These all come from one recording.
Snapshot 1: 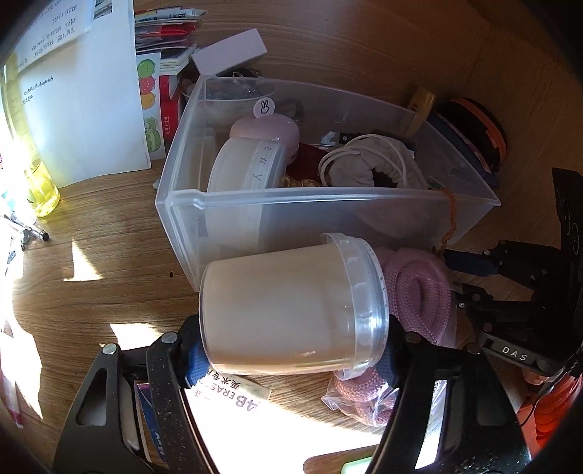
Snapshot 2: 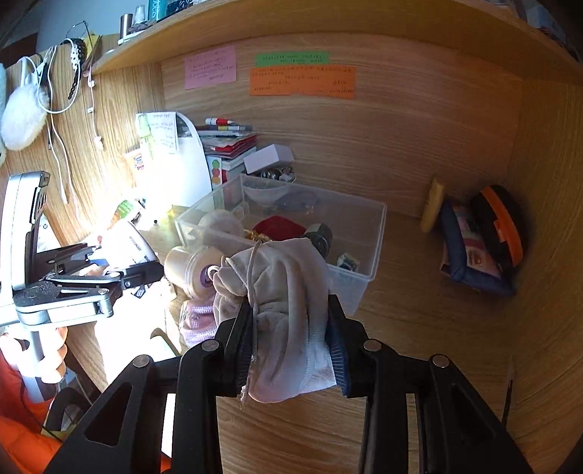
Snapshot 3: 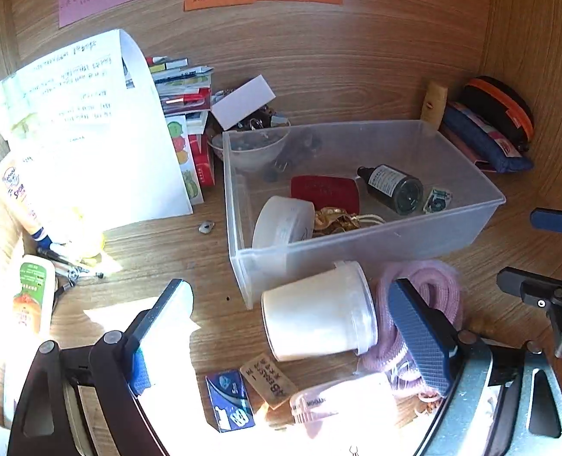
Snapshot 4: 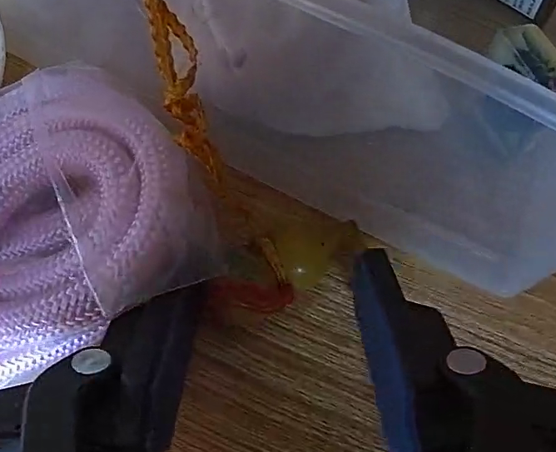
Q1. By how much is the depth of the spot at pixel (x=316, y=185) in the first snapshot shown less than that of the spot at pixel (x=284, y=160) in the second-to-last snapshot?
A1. 0.140 m

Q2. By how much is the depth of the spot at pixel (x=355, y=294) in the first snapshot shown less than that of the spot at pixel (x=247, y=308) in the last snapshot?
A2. 0.047 m

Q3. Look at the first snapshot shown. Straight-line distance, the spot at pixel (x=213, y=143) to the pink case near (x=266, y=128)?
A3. 0.066 m

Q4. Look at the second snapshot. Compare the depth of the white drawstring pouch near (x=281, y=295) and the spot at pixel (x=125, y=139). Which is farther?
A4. The spot at pixel (x=125, y=139)

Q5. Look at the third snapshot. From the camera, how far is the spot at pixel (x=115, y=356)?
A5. 0.061 m

